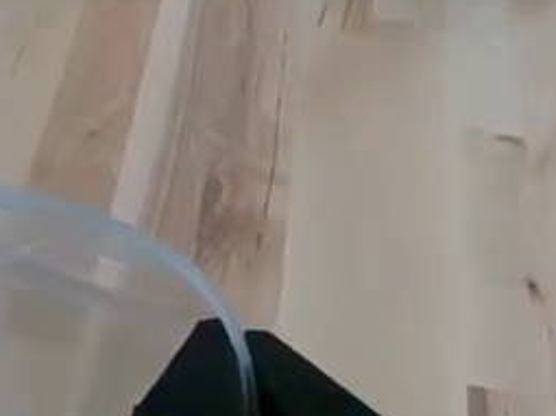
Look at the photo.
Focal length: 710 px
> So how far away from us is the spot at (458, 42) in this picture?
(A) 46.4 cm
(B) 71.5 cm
(A)
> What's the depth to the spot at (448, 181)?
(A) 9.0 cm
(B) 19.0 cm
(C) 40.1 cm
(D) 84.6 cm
(C)
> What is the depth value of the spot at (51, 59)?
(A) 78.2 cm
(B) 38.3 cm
(B)
